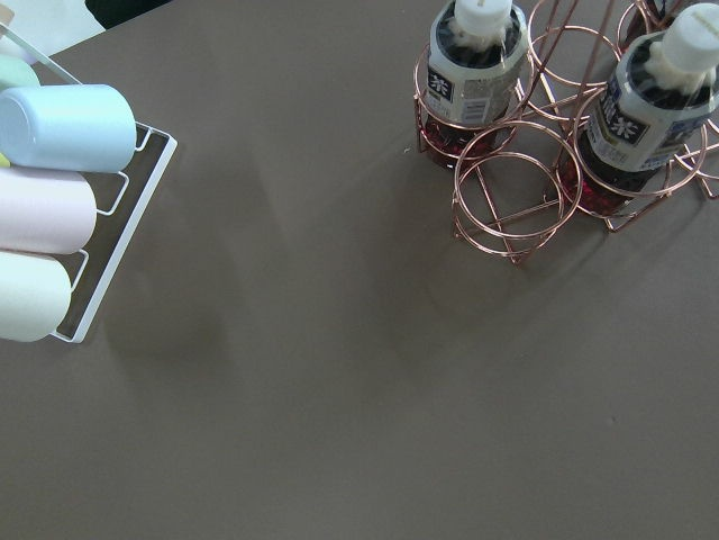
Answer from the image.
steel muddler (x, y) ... Steel muddler not visible.
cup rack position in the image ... x=125, y=240
